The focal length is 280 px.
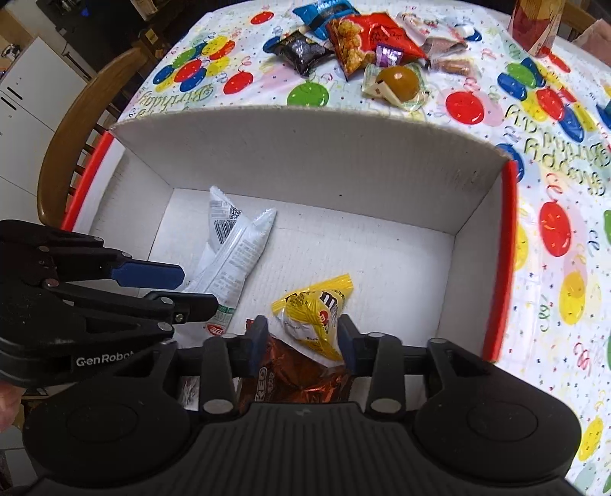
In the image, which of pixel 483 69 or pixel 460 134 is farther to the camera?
pixel 483 69

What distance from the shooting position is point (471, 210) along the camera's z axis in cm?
16.0

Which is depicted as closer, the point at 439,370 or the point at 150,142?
the point at 439,370

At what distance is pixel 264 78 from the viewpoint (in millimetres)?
295

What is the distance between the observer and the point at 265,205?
244 millimetres

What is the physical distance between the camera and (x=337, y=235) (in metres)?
0.223

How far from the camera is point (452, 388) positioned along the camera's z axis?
2.26 inches

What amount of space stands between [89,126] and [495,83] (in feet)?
2.357

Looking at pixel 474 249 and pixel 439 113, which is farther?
pixel 439 113

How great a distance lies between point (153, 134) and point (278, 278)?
0.150 m

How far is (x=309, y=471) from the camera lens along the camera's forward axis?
38mm

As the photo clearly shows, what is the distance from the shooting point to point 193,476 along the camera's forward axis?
0.114 feet

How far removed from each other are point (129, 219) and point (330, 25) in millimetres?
312

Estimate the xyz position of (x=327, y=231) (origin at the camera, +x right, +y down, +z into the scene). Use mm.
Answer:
(20, -19, 226)

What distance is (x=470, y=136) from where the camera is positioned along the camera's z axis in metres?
0.107

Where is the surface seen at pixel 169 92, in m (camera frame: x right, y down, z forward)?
(-0.194, -0.235, 0.335)

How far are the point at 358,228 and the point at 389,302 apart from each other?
0.062m
